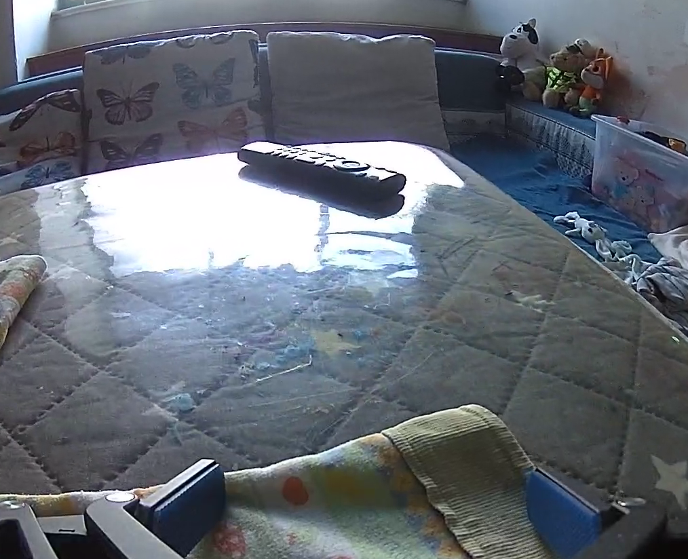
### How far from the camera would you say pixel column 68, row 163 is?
about 1.465 m

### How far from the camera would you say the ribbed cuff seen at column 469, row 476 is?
about 0.144 m

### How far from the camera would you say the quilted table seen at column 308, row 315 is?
about 0.252 m

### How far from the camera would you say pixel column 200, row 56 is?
about 1.507 m

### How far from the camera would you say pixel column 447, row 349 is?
about 0.231 m

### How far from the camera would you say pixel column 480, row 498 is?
about 0.139 m

